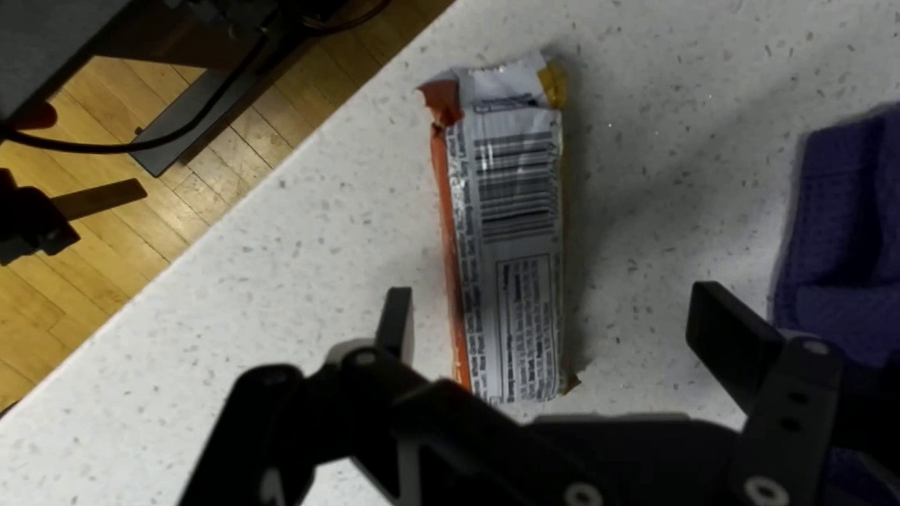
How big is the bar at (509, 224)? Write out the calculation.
True size: about 11.3 cm
Edges: (490, 66), (531, 402)
Size in the image = sqrt((531 - 490)^2 + (402 - 66)^2) = 338 px
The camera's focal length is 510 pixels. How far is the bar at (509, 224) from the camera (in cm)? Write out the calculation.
Distance from the camera = focal length * true size / size in the image = 510 * 11.3 / 338 = 17.1 cm
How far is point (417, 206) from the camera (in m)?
0.18
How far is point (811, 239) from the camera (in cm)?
18.2
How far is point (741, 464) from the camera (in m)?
0.07
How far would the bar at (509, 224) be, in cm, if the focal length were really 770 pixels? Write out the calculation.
Distance from the camera = focal length * true size / size in the image = 770 * 11.3 / 338 = 25.7 cm
